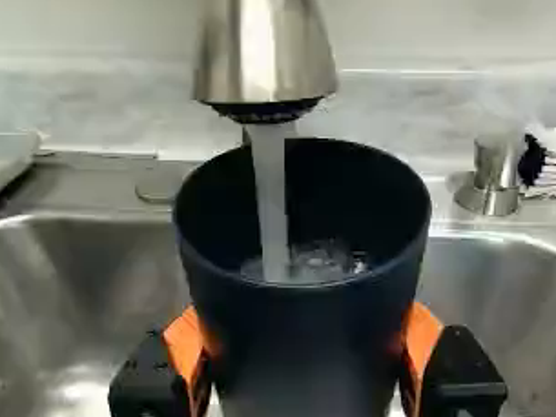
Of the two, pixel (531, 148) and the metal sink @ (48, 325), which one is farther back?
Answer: The metal sink @ (48, 325).
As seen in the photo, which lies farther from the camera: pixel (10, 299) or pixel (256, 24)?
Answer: Pixel (10, 299).
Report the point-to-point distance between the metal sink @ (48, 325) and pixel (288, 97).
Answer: 41.3 cm.
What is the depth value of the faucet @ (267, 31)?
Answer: 14.1 cm.
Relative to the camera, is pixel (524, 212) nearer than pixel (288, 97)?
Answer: No.
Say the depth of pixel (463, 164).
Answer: 44.1 cm.
